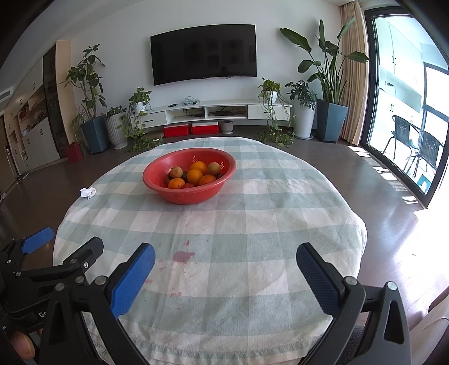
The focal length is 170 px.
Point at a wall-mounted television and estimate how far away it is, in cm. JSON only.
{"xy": [223, 50], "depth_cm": 157.2}
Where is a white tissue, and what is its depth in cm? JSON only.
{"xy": [86, 193], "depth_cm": 35.2}
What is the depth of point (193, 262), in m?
0.234
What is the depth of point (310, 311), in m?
0.159
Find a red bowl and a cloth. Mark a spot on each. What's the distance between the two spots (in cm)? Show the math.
Red bowl: pixel (155, 174), depth: about 36.3 cm
Cloth: pixel (225, 294), depth: about 19.2 cm
Gap in the image plane: about 23.4 cm
Depth gap = 36.3 - 19.2 = 17.1 cm
Straight-line distance = sqrt(gap in the image plane^2 + depth gap^2) = sqrt(23.4^2 + 17.1^2) = 29.0 cm
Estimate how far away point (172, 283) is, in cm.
20.6
